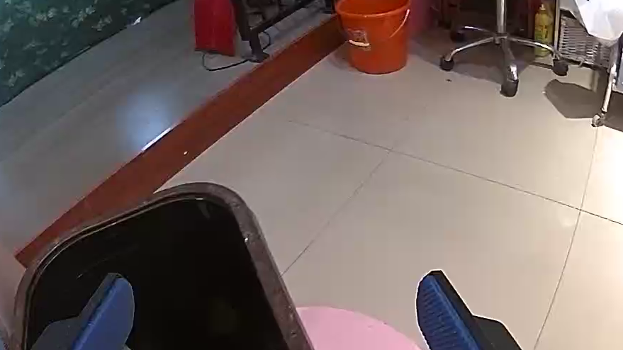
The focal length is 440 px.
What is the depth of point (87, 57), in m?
2.214
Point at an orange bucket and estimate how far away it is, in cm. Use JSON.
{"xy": [372, 16], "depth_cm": 146.0}
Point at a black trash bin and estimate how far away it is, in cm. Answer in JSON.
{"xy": [214, 310], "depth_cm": 42.7}
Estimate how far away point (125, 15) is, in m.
2.424
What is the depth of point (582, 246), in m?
0.834
